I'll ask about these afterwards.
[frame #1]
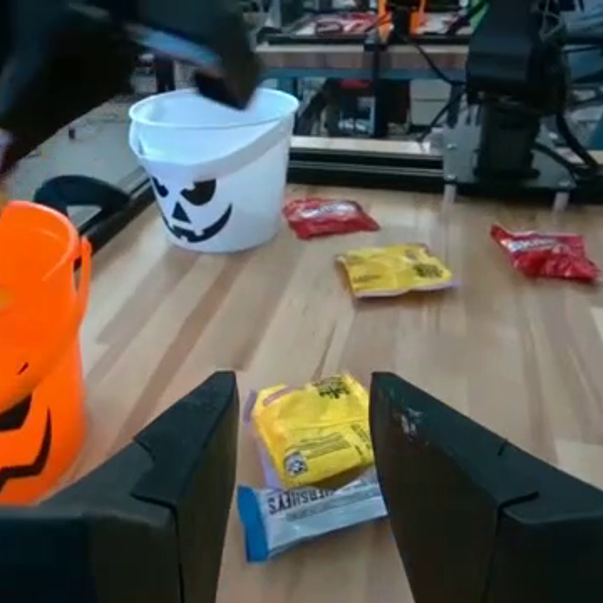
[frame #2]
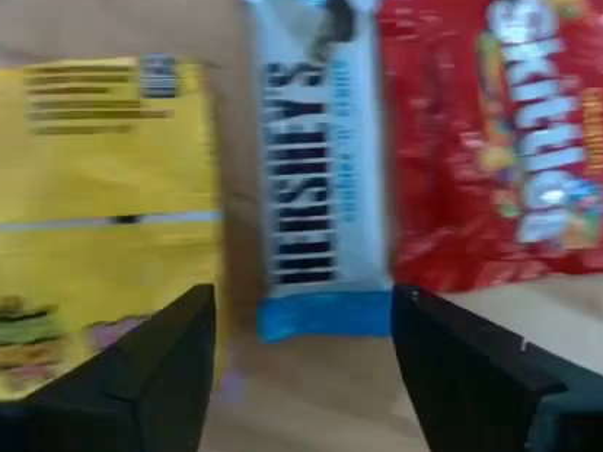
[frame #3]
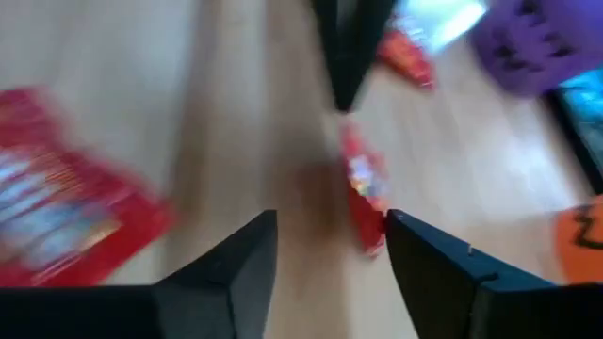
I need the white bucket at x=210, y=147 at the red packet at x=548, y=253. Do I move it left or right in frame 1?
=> right
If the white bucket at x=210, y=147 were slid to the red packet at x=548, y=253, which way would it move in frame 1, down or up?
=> down
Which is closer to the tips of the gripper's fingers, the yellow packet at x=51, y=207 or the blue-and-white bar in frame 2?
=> the blue-and-white bar
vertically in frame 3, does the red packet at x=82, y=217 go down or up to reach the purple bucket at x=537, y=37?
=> up
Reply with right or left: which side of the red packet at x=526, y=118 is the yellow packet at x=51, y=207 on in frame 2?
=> left
